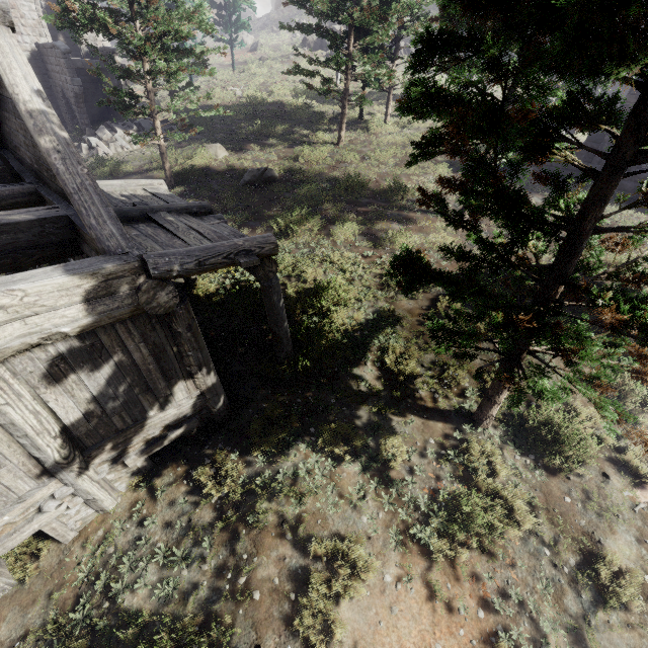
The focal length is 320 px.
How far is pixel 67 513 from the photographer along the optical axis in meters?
5.47

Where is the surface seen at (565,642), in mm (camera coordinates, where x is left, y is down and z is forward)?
(-3642, 4803, 4887)

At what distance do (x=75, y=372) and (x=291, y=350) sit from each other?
4331mm

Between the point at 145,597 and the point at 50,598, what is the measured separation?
1.55 metres

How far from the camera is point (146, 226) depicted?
6051mm

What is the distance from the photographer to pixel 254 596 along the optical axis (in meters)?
4.86

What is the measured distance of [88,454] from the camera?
526 centimetres

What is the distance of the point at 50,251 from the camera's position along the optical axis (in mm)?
5695

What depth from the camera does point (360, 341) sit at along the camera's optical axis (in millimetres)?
8891

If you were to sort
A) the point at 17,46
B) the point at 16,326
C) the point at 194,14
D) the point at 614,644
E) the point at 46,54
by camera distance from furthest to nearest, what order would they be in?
the point at 46,54 → the point at 194,14 → the point at 17,46 → the point at 614,644 → the point at 16,326

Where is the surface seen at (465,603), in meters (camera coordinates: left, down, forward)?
(-2.25, 4.46, 5.16)

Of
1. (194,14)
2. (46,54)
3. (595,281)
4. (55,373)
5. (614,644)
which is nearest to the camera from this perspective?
(55,373)

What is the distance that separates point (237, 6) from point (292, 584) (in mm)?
43968

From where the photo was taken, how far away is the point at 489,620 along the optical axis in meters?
5.04

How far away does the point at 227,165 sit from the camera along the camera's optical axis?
1744 centimetres

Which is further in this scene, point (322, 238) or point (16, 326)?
point (322, 238)

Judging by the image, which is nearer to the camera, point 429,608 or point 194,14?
point 429,608

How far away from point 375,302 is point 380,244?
3.43 m

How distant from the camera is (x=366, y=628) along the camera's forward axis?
4738mm

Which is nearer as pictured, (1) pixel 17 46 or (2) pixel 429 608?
(2) pixel 429 608

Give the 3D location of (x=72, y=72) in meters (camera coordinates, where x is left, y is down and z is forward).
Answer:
(15.41, -15.41, 19.84)

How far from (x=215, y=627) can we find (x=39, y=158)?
8550 millimetres

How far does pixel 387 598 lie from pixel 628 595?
3861 millimetres
